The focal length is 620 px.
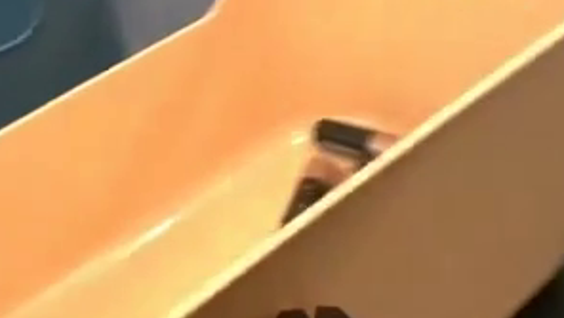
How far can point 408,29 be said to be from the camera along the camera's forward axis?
0.884ft

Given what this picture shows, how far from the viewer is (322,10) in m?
0.294

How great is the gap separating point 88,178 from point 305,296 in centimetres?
16.8

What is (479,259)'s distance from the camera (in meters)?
0.156

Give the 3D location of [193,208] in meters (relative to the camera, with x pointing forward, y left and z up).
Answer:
(0.283, 0.041, -0.023)

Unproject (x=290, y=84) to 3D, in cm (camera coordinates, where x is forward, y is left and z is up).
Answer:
(31.0, -0.3, 3.5)

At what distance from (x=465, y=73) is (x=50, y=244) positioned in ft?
0.603

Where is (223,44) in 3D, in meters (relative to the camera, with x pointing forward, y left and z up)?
(0.284, 0.027, 0.050)

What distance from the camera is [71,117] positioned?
0.807 ft

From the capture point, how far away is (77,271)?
0.261 meters

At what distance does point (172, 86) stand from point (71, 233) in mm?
77

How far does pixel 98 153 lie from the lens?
0.840 feet

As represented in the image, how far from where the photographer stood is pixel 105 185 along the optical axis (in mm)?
262

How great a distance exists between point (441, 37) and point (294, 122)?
0.085 metres

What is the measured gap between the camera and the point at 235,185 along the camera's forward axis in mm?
291

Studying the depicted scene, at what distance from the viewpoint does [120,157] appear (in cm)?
26.4
